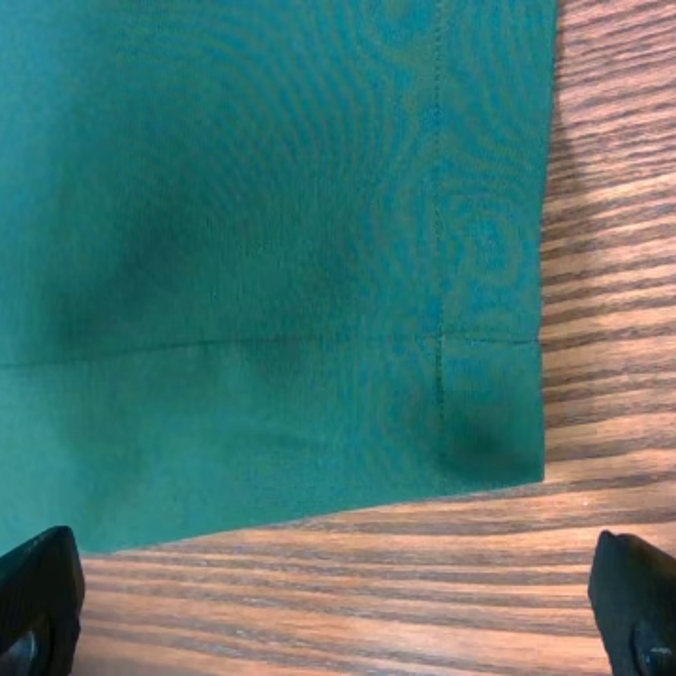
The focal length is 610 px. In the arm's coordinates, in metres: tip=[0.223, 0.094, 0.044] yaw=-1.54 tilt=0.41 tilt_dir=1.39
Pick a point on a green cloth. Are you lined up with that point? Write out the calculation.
Green cloth: at (151, 222)
Where the gripper would land: (442, 416)
Offset right in the image ~ -0.075 m
Offset up in the image ~ 0.041 m
Image right, in the arm's axes = (cos(yaw), sin(yaw)) = (cos(-1.54), sin(-1.54)) = (0.031, -1.000)
Image up, in the arm's axes = (-sin(yaw), cos(yaw)) = (1.000, 0.031)
Move = offset right * image right + offset up * image up = -0.075 * (0.031, -1.000) + 0.041 * (1.000, 0.031) = (0.039, 0.076) m
Target = tip + move = (0.223, 0.094) + (0.039, 0.076) = (0.262, 0.170) m
Distance to move = sqrt(0.039**2 + 0.076**2) = 0.085 m
Lined up (within 0.02 m)? 0.085 >= 0.02, so no
